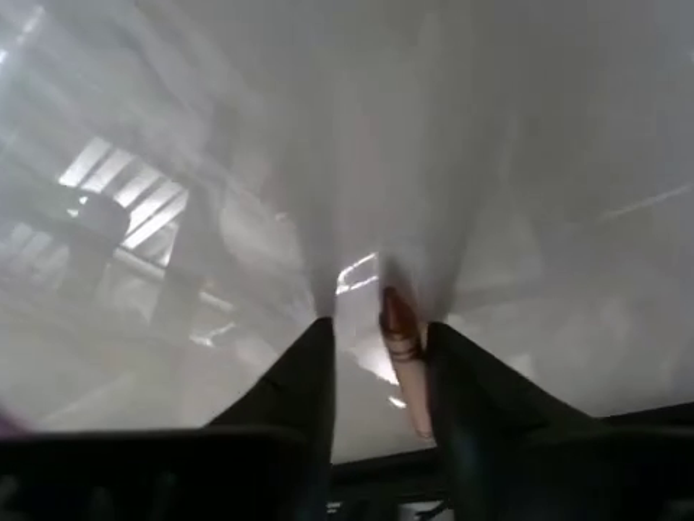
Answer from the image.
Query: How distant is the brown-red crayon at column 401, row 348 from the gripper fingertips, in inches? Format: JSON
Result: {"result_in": 0.2}
